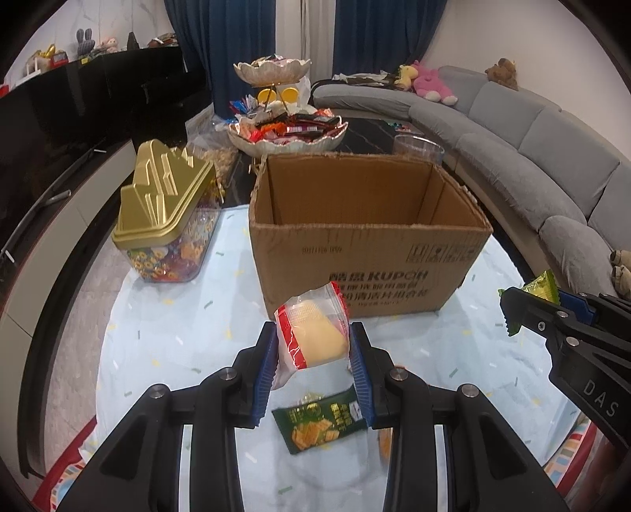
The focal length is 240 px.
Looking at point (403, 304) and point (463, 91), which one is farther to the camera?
point (463, 91)

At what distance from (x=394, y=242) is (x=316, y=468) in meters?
0.23

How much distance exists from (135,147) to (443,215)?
1.78 m

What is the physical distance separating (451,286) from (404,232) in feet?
0.41

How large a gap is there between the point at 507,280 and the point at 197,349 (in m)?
0.51

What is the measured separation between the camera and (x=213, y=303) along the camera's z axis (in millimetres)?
312

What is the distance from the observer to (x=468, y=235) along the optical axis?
0.19m

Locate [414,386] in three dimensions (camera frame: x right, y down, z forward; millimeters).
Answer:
(34, 40, 70)

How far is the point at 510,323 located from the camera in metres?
0.10

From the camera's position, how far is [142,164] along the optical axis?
0.25 m

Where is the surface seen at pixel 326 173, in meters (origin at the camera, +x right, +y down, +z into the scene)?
(0.018, -0.123, 0.297)

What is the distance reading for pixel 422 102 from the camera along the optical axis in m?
1.45

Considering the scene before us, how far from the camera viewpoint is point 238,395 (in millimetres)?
71

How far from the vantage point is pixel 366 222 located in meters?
0.36

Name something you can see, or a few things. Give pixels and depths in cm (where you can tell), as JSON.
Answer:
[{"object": "dark green cracker packet", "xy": [322, 425], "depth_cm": 20.1}, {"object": "yellow cake", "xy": [312, 339], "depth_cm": 10.9}, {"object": "open cardboard box", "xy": [367, 252], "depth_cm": 20.4}, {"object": "green snack packet", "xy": [542, 288]}]

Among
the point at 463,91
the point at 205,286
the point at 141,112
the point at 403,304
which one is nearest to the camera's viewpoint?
the point at 403,304

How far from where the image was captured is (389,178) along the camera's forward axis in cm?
30.3

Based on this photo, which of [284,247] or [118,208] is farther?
[118,208]
